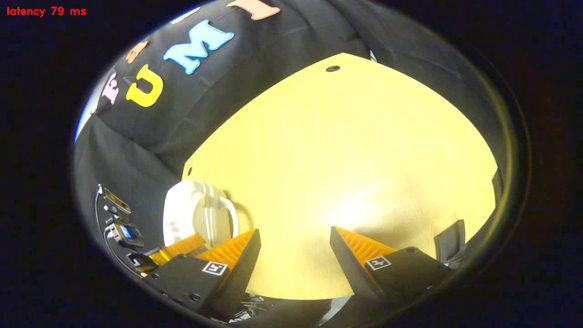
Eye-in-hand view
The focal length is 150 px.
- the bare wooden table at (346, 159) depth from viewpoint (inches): 10.2
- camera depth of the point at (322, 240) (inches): 8.6
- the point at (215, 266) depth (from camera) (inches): 2.6
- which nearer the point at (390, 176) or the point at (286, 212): point at (390, 176)
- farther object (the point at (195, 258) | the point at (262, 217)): point at (262, 217)
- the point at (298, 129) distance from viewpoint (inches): 14.2
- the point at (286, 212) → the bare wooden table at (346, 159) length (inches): 6.5
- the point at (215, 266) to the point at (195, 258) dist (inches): 0.8
